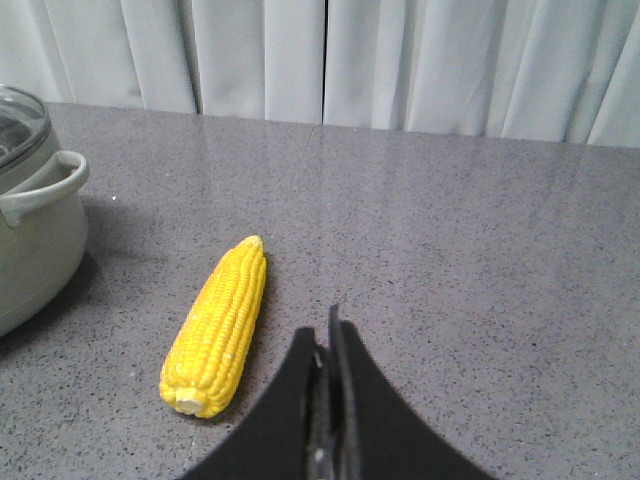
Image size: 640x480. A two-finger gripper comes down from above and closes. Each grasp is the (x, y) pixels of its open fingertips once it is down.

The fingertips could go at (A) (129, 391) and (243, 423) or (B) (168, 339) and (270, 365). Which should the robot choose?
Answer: B

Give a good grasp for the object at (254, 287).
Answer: [[188, 310], [275, 324]]

